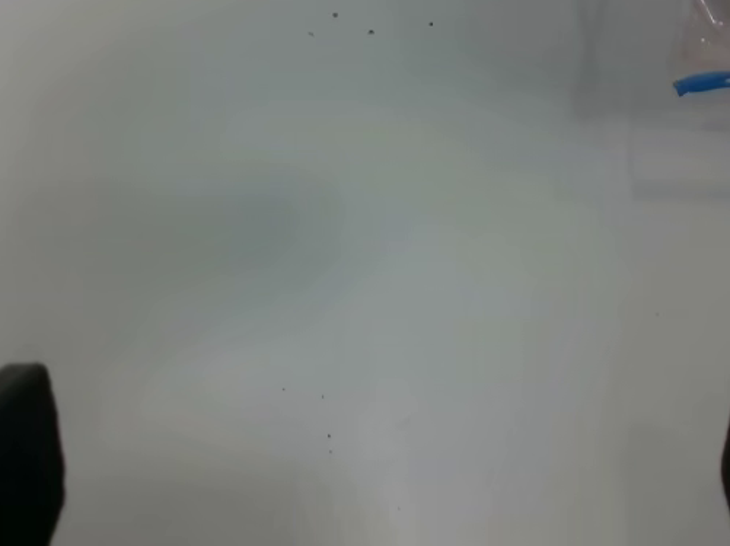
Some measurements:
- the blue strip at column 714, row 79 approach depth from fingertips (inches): 14
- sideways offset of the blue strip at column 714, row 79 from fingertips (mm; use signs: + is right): +181
